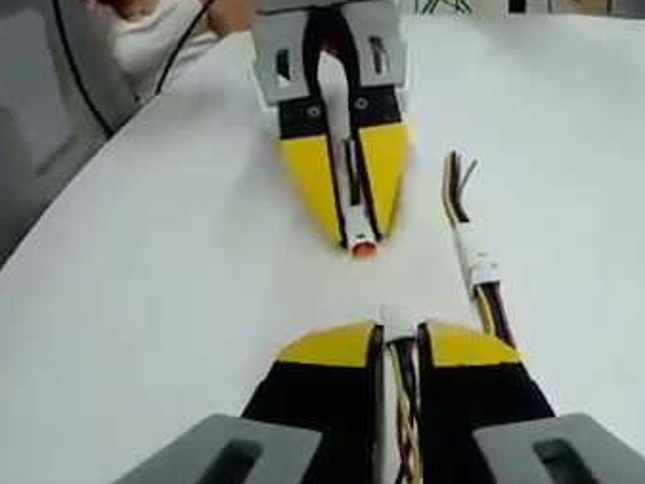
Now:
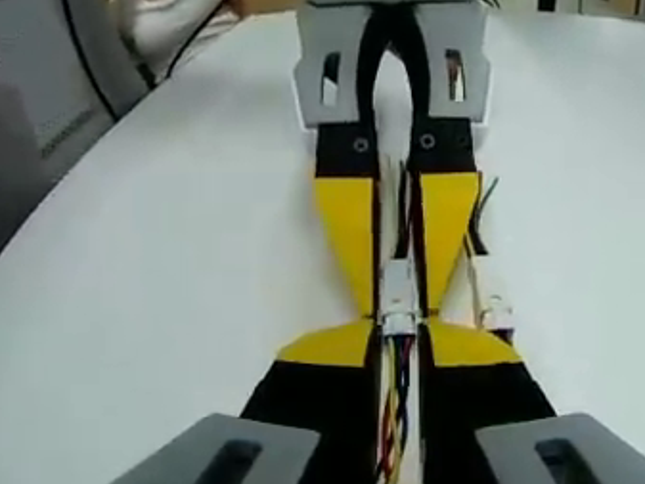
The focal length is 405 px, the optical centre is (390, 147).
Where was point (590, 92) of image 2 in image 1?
[561, 84]
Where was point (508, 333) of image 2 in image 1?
[494, 286]
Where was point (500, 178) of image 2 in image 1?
[479, 161]
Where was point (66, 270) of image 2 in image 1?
[72, 273]
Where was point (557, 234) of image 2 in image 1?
[537, 208]
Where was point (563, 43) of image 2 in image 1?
[536, 41]
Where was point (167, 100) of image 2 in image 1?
[159, 112]
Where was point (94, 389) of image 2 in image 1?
[108, 379]
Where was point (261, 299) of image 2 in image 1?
[265, 282]
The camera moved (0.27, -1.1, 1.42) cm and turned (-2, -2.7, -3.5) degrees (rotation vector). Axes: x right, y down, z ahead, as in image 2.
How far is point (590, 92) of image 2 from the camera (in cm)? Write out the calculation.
Same point in image 1: (561, 84)
Lens distortion: too large to triangulate
Depth by eye ~ 29.1 cm
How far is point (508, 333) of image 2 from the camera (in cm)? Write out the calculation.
Same point in image 1: (494, 286)
Lens distortion: too large to triangulate
Depth by eye ~ 11.8 cm
